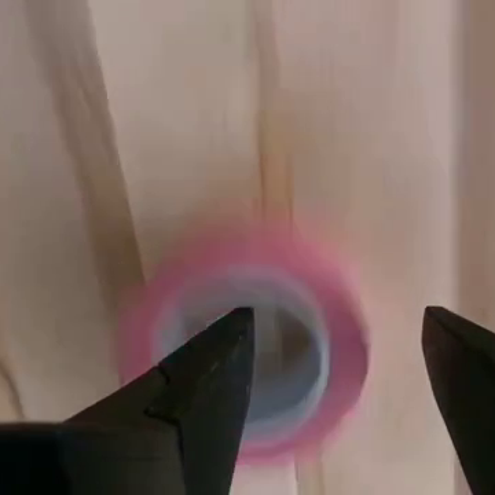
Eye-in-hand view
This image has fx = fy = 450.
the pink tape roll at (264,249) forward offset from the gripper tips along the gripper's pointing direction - 1.3cm
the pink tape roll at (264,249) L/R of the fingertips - left
